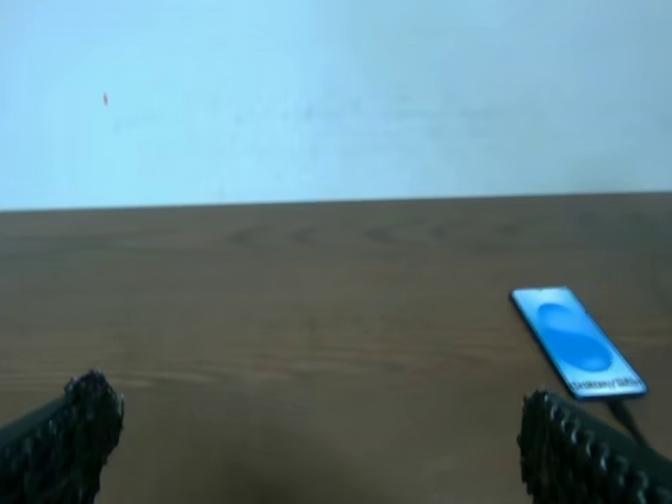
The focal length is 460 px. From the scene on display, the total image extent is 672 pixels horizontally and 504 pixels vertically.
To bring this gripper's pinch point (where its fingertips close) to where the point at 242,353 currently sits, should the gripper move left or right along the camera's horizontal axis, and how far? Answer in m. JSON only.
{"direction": "left", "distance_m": 0.090}

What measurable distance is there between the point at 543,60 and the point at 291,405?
0.592 m

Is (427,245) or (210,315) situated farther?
(427,245)

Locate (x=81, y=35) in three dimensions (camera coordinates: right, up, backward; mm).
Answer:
(-312, 266, -543)

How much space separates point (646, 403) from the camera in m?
0.434

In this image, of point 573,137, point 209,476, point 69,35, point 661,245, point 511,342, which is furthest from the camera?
point 573,137

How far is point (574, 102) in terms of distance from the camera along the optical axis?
70.8cm

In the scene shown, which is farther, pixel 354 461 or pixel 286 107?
pixel 286 107

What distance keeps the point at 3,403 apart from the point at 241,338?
22.0 cm

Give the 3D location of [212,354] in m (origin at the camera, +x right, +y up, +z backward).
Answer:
(-0.125, -0.104, -0.454)

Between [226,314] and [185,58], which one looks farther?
[185,58]

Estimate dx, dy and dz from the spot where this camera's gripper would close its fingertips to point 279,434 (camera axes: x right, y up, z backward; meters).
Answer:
(-0.045, -0.123, -0.292)

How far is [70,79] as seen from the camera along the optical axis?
0.566 meters

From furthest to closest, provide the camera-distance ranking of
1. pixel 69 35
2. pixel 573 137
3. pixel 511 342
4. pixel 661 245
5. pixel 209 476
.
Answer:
1. pixel 573 137
2. pixel 661 245
3. pixel 69 35
4. pixel 511 342
5. pixel 209 476

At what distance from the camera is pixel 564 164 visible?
0.766 m

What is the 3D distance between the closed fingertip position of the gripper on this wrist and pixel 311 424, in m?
0.324

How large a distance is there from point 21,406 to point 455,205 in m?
0.621

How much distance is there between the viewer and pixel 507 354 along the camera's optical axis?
1.563ft

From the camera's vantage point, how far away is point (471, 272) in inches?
23.18

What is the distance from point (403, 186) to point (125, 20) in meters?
0.449

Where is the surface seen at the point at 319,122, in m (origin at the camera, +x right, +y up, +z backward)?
(-0.024, 0.185, -0.650)

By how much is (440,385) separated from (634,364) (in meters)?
0.211

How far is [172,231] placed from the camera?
633 millimetres

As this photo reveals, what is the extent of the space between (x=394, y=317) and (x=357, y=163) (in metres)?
0.279

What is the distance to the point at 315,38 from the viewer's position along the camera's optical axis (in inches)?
23.19

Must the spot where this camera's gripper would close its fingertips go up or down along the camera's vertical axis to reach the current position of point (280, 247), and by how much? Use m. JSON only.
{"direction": "up", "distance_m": 0.040}

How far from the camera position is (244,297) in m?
0.529
